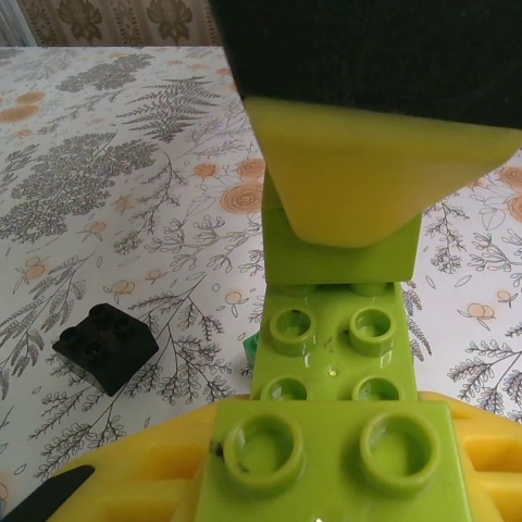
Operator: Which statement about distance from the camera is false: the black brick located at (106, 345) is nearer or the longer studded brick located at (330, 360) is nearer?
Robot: the black brick is nearer
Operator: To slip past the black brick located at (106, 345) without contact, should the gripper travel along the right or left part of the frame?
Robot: right
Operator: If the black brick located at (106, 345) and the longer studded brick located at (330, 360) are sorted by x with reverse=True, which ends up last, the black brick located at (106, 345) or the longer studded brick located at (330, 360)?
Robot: the black brick
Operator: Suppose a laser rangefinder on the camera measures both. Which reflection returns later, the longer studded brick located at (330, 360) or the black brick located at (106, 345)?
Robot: the black brick
